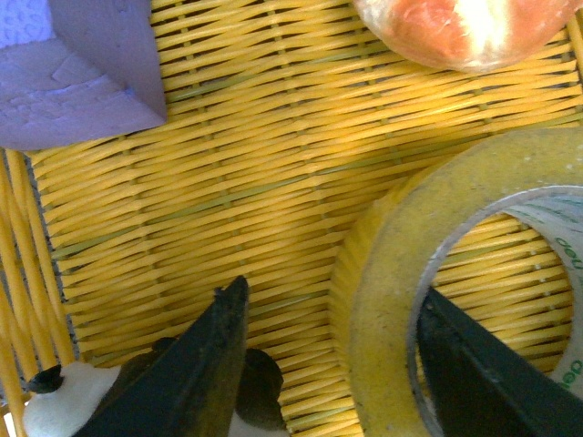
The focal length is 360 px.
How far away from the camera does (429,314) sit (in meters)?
0.09

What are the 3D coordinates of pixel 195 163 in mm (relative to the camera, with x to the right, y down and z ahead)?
(-37, -23, 139)

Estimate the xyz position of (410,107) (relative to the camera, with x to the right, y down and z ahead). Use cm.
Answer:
(4.6, -4.5, 14.0)

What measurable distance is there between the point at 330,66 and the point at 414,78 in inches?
1.30

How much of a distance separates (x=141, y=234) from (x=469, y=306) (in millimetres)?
128

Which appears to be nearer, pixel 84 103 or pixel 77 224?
pixel 84 103

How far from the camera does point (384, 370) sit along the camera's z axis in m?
0.09

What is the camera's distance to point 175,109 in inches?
5.51

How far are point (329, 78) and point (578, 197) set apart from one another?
91 mm

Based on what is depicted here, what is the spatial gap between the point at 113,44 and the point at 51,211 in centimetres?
7.2

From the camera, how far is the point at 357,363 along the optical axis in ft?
0.29

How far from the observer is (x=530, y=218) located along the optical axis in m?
0.13

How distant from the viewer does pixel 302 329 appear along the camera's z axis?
0.450 ft

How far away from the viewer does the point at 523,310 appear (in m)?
0.14

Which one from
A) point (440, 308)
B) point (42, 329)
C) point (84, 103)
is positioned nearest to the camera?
point (440, 308)

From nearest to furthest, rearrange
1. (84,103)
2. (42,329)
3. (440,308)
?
1. (440,308)
2. (84,103)
3. (42,329)

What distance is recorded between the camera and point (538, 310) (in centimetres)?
13.8

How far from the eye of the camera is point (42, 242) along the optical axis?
134 mm

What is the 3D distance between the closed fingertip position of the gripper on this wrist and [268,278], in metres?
0.04

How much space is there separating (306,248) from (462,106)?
0.270ft

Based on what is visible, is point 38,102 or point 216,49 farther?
point 216,49

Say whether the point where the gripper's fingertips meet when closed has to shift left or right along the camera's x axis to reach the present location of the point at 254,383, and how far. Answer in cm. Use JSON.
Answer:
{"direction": "left", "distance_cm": 2.2}

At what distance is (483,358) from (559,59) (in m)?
0.14

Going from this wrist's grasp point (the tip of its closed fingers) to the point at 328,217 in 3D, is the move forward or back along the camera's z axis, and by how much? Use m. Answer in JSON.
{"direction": "forward", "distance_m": 0.038}

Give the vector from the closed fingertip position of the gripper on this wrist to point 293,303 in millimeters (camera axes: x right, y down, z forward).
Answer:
(-9, 12, 36)

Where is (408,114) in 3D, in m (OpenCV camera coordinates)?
(0.046, -0.043, 0.142)
